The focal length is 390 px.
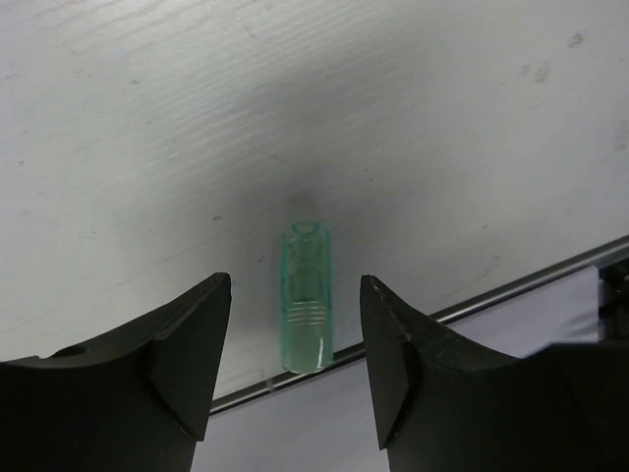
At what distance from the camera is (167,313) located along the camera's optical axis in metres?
0.101

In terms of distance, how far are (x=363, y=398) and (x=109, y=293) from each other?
0.504 feet

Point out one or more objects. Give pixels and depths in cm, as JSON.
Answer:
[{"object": "green capsule eraser", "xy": [307, 306], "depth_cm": 17.9}, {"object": "bench", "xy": [296, 118], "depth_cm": 14.8}]

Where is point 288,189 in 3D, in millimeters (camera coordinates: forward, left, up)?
(162, 8, 21)

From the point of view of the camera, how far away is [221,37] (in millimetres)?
132

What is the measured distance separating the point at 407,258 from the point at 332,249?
38mm

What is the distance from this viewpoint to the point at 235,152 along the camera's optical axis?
152 millimetres

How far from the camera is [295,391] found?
0.222m

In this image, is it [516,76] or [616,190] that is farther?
[616,190]

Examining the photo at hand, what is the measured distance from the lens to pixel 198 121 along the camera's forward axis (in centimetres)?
14.5

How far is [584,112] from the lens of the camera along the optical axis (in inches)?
6.30

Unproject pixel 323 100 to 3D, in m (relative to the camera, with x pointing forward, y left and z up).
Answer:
(0.146, -0.006, 0.053)

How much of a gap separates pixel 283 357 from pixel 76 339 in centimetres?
10.3

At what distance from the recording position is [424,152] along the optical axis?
0.161 meters

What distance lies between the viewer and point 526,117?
0.519 ft

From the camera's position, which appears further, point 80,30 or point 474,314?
point 474,314

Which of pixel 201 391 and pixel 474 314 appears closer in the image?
pixel 201 391
